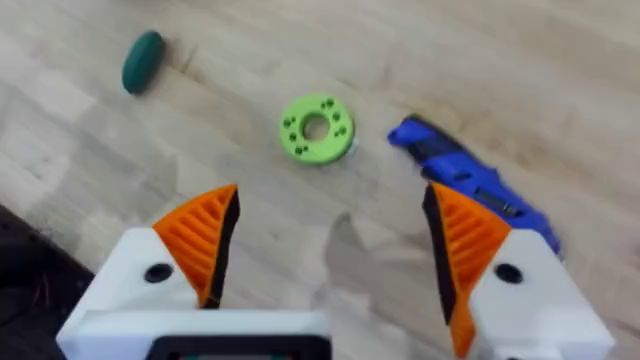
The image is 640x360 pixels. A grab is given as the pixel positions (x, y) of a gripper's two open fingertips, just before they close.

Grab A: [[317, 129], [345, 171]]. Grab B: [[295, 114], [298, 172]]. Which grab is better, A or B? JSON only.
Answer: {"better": "A", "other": "finger_hits_object"}

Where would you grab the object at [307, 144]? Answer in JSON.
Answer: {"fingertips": [[282, 156], [316, 132]]}

